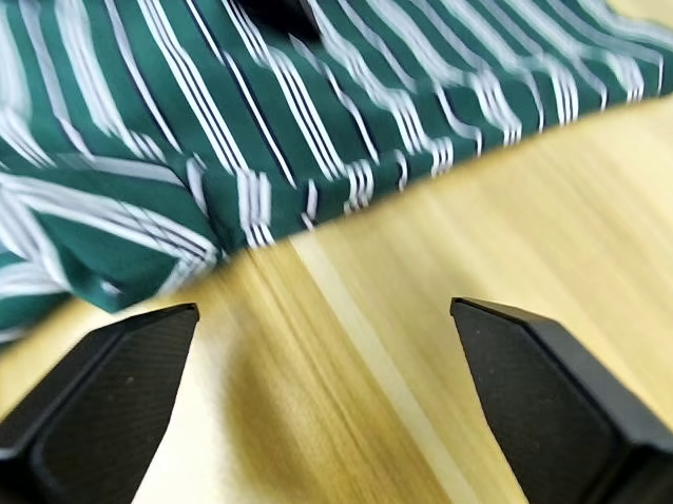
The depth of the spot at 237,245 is 12.8 centimetres.
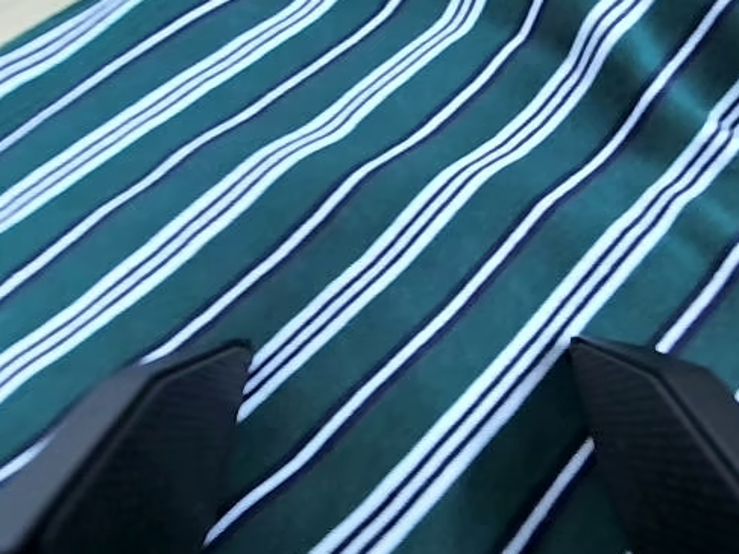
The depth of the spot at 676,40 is 12.9 centimetres.
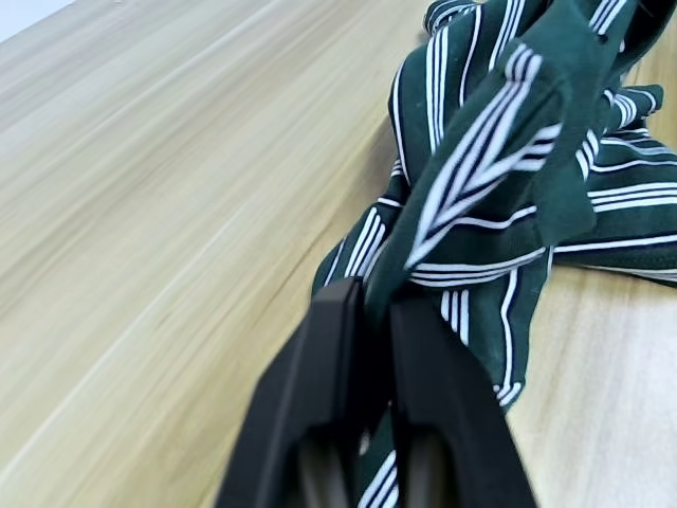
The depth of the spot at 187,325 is 16.4 centimetres.
